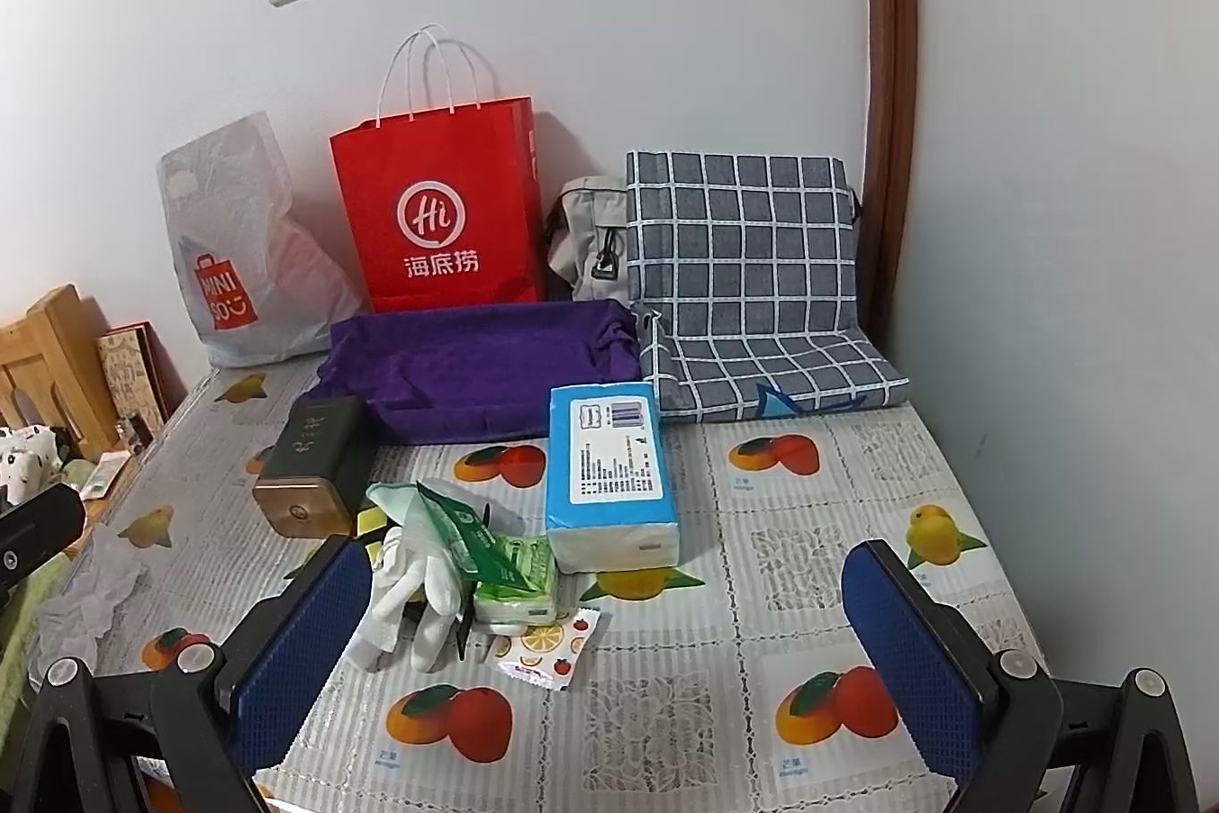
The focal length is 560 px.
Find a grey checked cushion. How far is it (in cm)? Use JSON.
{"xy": [738, 247], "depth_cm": 59.5}
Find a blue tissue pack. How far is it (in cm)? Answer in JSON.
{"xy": [608, 483], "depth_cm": 38.9}
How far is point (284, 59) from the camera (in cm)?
58.4
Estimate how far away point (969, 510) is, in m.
0.40
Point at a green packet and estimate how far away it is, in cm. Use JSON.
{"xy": [433, 519], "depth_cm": 36.7}
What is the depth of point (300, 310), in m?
0.61
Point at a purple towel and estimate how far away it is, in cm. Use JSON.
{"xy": [468, 373], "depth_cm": 61.0}
